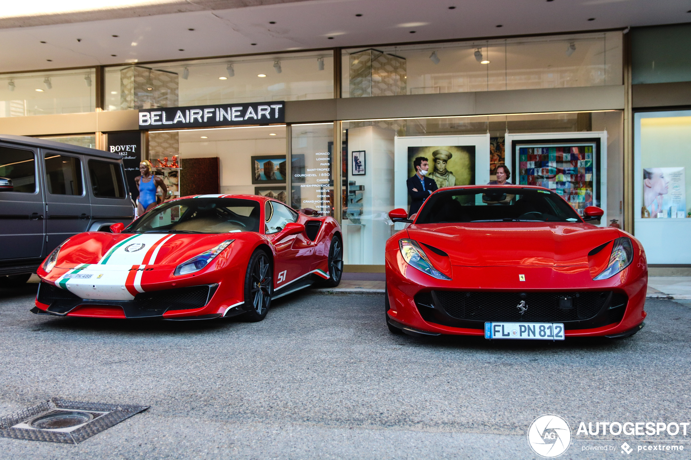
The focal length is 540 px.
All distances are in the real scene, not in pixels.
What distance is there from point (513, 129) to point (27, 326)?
25.1 feet

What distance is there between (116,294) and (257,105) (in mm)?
6471

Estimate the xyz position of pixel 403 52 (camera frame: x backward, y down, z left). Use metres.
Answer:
(-9.61, -3.17, -1.04)

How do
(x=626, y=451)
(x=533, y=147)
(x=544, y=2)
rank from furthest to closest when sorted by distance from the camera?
(x=533, y=147), (x=544, y=2), (x=626, y=451)

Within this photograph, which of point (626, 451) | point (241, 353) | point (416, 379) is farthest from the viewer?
point (241, 353)

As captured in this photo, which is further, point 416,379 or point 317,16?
point 317,16

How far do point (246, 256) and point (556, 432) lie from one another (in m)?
2.91

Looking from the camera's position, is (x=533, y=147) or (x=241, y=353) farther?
(x=533, y=147)

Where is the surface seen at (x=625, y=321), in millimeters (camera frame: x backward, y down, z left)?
(-3537, 597, -1836)

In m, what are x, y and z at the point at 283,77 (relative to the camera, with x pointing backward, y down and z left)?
(-10.06, -2.85, 1.16)

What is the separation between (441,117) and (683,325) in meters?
5.61

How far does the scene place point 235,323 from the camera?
4766 mm

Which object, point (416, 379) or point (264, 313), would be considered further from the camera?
point (264, 313)

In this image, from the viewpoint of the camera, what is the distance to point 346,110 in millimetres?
9586

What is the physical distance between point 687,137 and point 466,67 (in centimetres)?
376

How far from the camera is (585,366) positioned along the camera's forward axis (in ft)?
10.9

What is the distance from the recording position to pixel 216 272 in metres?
4.23

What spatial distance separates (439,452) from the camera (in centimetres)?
215

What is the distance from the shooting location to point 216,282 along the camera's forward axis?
4234 millimetres

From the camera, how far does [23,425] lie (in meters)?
2.43

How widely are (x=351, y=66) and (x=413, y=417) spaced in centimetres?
821

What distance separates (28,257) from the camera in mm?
6035

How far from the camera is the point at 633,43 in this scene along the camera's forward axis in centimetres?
878
